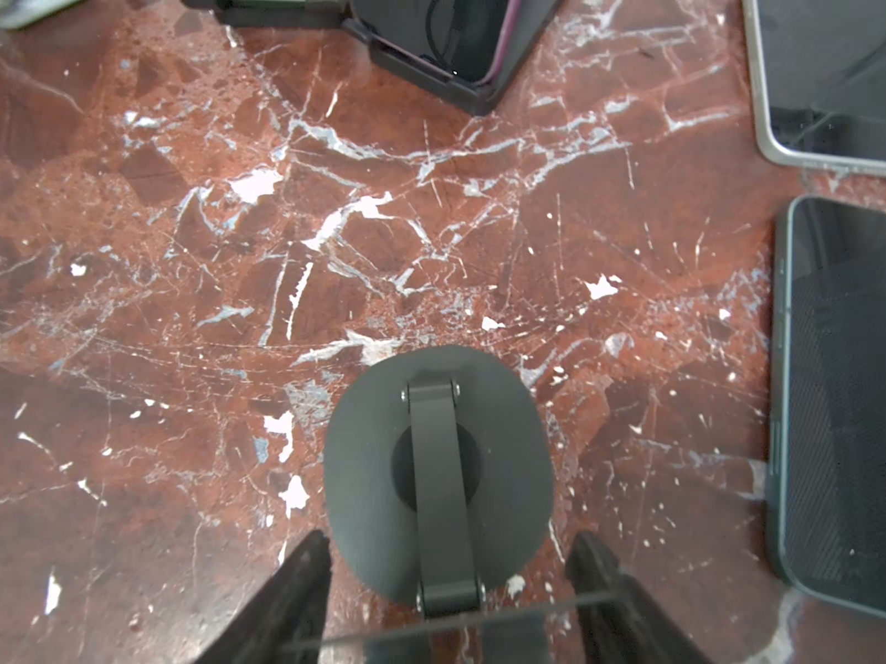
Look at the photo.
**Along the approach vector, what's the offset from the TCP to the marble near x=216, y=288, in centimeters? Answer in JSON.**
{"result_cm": 8.6}

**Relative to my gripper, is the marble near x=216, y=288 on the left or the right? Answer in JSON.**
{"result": "left"}

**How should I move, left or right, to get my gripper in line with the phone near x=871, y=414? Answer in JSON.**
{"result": "right"}

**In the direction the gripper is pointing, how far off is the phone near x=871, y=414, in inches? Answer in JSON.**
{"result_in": 2.0}

